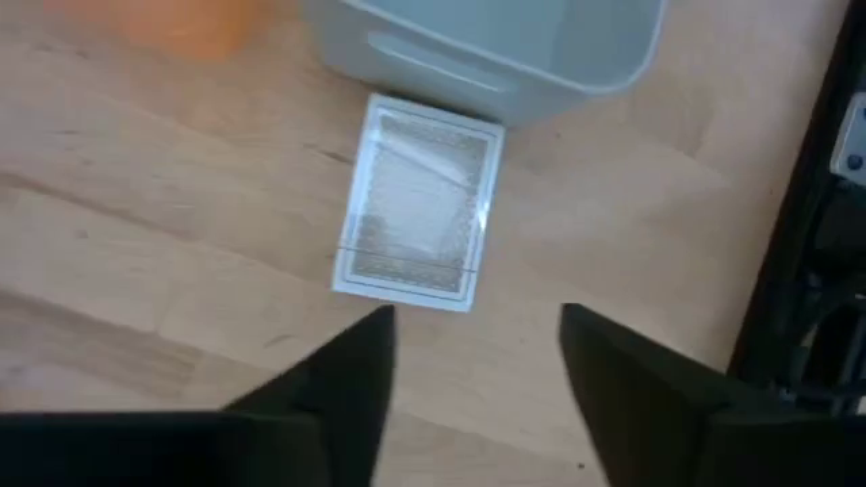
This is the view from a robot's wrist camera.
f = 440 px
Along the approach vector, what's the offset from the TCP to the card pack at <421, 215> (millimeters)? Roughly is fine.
125
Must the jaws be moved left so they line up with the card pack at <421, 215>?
yes
